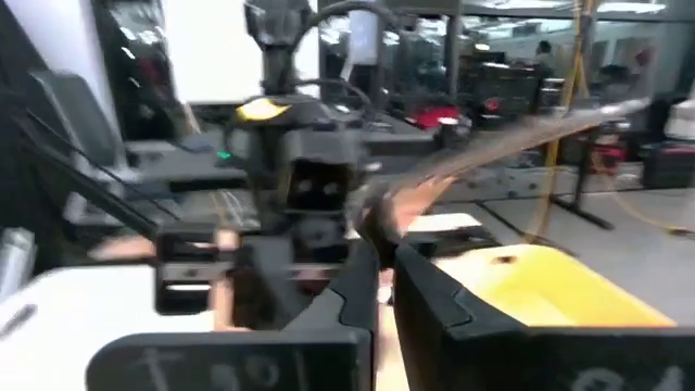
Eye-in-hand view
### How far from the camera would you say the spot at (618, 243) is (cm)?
255.6

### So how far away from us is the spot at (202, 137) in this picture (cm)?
130.5

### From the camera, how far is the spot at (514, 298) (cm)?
51.1

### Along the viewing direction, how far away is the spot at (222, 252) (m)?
0.213

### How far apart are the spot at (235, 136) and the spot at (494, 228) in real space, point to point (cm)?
279.8

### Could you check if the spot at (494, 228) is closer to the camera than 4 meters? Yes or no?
Yes.

